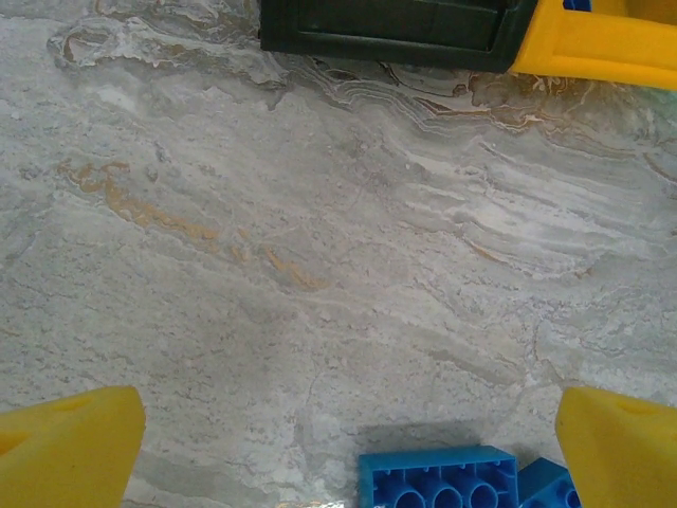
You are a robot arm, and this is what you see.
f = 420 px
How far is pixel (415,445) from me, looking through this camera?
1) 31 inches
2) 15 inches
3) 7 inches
3
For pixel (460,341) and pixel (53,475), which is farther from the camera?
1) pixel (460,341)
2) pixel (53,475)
1
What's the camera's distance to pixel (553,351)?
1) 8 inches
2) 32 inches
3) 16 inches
1
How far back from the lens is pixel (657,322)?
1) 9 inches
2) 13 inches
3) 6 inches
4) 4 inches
1
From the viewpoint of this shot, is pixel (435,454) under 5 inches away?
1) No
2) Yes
1
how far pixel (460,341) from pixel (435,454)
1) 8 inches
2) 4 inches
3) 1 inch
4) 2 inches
4
